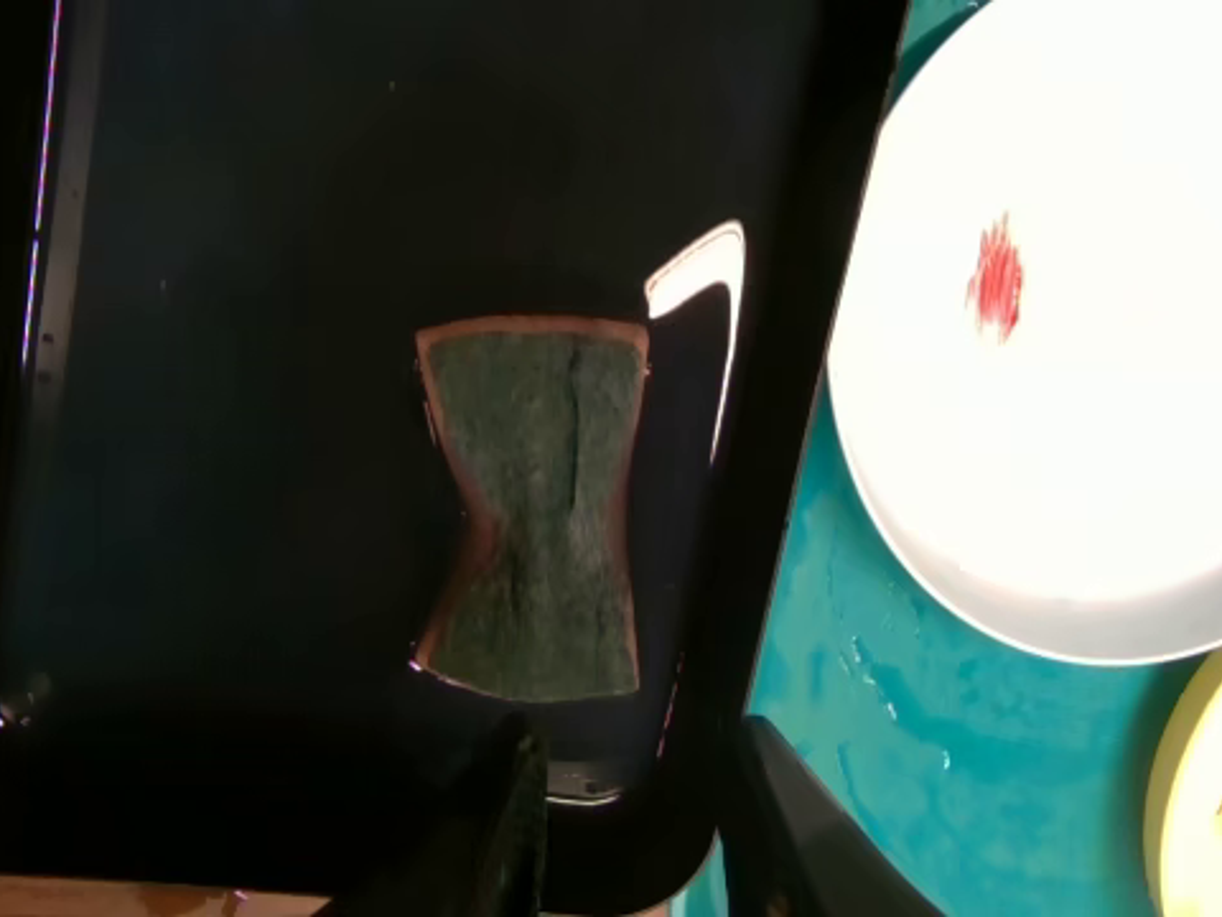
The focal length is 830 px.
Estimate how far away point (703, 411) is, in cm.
22.1
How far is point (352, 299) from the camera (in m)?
0.203
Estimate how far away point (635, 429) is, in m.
0.203
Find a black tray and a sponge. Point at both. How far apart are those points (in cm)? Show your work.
Black tray: at (281, 205), depth ≈ 19.8 cm
Sponge: at (535, 513), depth ≈ 19.5 cm
Difference in the image plane ≈ 9.6 cm
Depth difference = 19.8 - 19.5 = 0.3 cm
Distance = √(difference in the image plane² + depth difference²) = √(9.6² + 0.3²) = 9.6 cm
